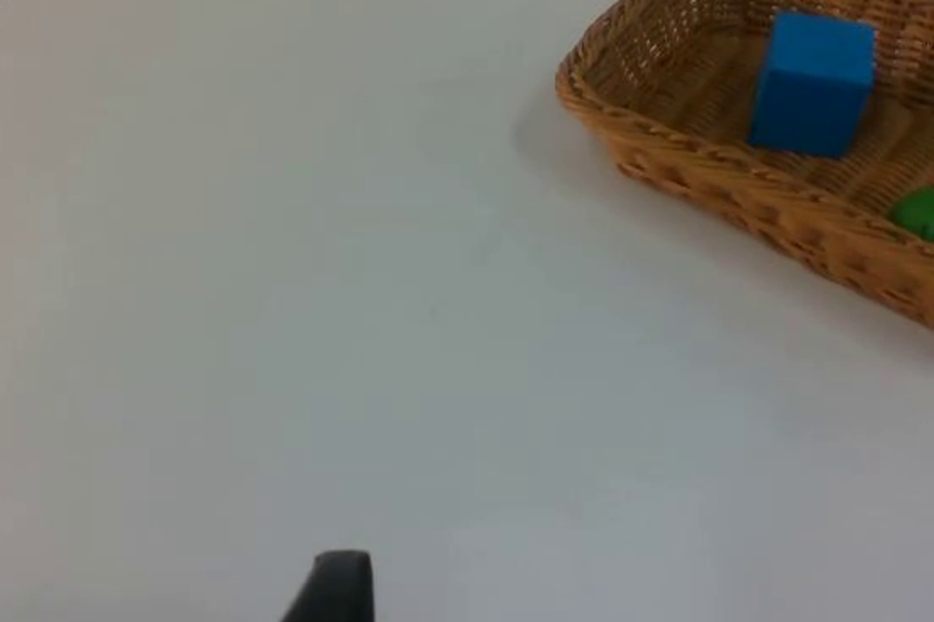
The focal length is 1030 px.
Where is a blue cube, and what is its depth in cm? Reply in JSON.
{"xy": [816, 83], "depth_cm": 52.1}
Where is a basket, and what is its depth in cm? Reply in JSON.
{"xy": [660, 75], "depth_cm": 59.8}
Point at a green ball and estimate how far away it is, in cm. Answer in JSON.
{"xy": [906, 218], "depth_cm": 48.6}
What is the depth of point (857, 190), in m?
0.546
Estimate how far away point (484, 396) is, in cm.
48.4
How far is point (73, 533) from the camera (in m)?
0.445
